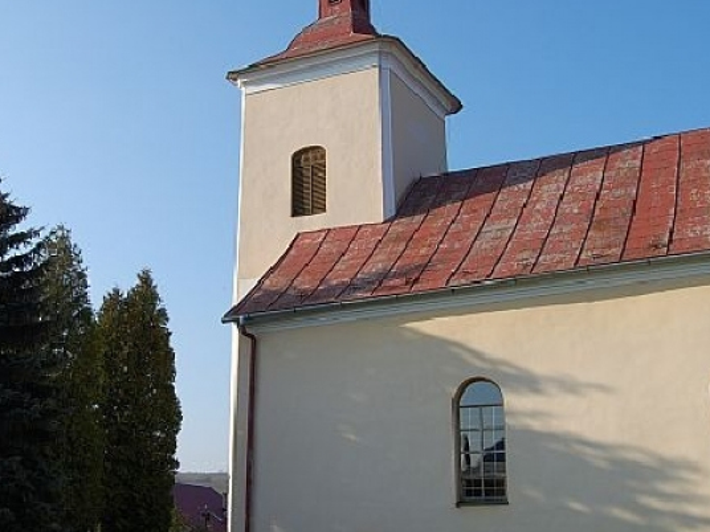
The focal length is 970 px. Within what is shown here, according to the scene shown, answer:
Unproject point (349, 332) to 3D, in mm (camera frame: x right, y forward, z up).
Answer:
(-100, 15520, -1066)

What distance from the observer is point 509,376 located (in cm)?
1416

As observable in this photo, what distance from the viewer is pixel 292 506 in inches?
599

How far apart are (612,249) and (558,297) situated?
1.00m

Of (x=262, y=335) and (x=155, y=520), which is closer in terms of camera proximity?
(x=262, y=335)

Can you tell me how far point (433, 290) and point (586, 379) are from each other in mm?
2547

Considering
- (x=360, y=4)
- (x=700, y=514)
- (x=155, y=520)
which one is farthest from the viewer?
(x=155, y=520)

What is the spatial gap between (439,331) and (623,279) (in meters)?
2.82

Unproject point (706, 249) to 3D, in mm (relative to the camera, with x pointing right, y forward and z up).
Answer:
(4593, 13023, 221)

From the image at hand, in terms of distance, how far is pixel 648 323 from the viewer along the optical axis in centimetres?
1344

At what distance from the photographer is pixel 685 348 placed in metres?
13.1

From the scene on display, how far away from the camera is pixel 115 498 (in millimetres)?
26913

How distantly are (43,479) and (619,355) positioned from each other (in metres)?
11.2

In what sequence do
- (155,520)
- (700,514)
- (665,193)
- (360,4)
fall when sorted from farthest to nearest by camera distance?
(155,520) → (360,4) → (665,193) → (700,514)

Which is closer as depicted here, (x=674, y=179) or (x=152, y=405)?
(x=674, y=179)

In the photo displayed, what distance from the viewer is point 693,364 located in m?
13.0

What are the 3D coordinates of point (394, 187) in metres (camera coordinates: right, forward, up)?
(0.72, 18.02, 1.46)

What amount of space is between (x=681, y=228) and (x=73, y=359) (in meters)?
17.2

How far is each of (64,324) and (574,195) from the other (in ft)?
49.2

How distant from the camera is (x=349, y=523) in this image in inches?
579

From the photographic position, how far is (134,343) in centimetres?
2904

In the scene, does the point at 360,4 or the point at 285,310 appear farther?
the point at 360,4

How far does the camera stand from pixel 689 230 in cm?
1368
